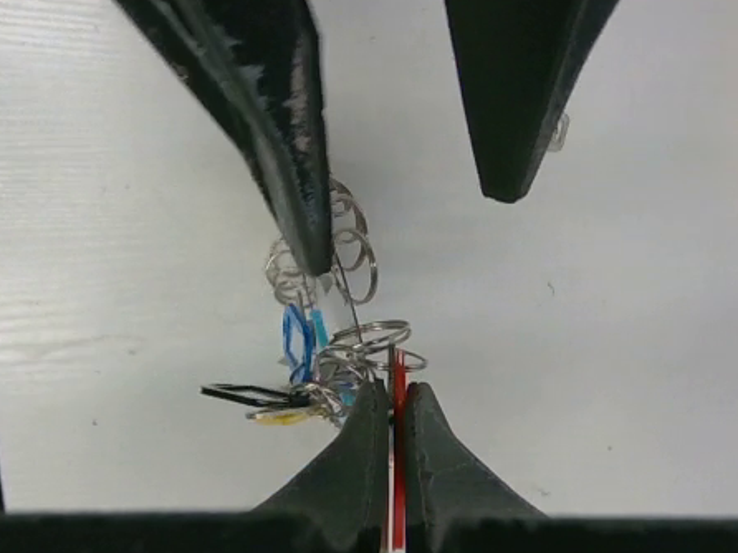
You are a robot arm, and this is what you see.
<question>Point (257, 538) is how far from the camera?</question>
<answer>3.3 cm</answer>
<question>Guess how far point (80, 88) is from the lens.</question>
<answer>30.6 cm</answer>
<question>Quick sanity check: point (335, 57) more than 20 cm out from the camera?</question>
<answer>yes</answer>
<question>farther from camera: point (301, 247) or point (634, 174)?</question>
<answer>point (634, 174)</answer>
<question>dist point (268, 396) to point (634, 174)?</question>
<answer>26.0 cm</answer>
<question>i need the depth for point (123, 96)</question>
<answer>31.1 cm</answer>
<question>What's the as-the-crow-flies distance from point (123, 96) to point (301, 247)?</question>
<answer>22.2 cm</answer>
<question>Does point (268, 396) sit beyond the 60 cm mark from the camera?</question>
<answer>no</answer>
